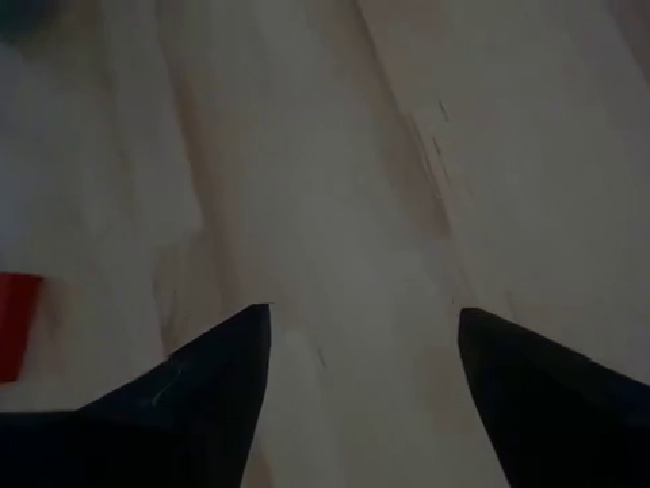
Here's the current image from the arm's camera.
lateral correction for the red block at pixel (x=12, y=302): left
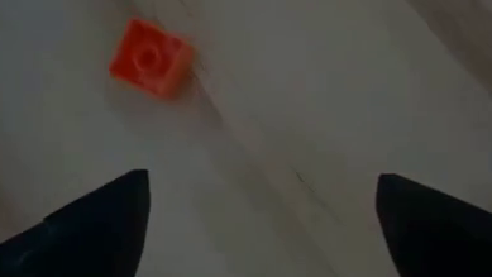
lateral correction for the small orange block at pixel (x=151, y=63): left
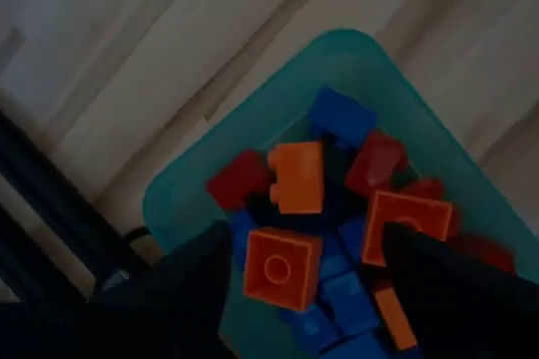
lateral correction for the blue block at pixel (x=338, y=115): right
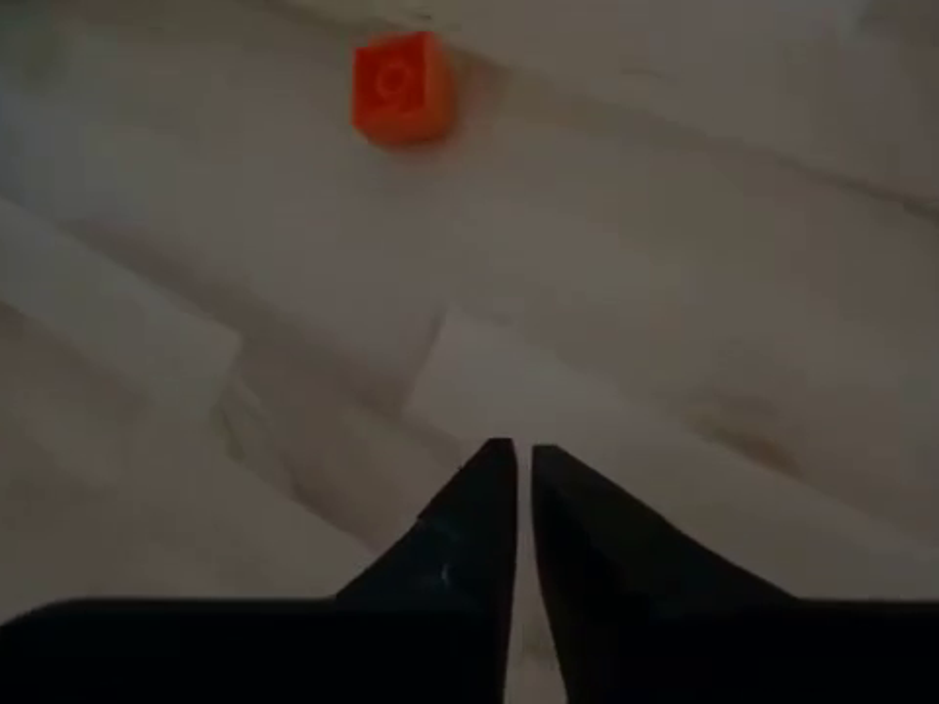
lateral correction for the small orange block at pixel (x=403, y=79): left
